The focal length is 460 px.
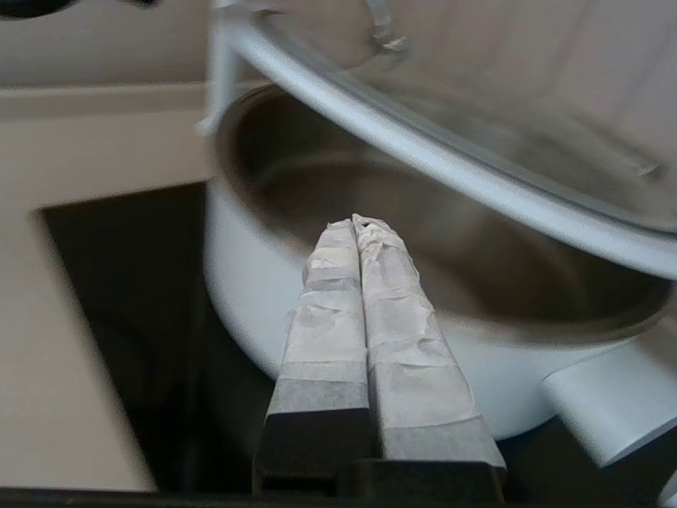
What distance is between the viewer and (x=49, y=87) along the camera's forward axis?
1.582 feet

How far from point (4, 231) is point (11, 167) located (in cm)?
9.9

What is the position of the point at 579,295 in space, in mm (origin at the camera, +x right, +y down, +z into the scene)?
(177, 30, 340)

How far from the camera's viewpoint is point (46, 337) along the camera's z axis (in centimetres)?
27.4

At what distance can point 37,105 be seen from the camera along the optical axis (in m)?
0.472

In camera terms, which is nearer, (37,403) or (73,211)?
(37,403)

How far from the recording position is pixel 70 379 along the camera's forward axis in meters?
0.256

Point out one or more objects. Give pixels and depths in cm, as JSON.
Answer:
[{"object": "white stub handle", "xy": [621, 401], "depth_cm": 21.0}, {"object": "pot", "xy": [247, 283], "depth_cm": 26.5}]

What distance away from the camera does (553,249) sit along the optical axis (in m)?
0.386

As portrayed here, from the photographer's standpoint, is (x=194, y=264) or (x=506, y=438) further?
(x=194, y=264)

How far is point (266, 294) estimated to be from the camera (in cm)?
25.4

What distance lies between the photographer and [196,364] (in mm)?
282

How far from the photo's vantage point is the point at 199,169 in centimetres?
46.2

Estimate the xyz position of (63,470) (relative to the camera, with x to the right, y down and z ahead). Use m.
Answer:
(-0.137, 0.108, 0.219)

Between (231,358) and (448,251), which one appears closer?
(231,358)

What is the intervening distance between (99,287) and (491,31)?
477 mm

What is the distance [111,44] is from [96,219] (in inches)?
10.98

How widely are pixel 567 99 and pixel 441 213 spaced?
0.176 metres
